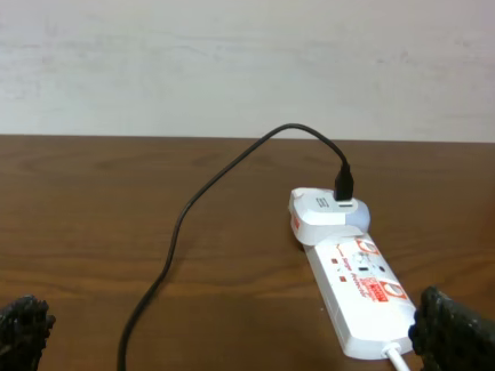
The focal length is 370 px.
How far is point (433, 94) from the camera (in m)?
0.600
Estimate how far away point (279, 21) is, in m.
0.530
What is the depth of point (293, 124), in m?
0.586
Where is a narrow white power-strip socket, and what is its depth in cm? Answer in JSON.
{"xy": [370, 308], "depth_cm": 27.9}
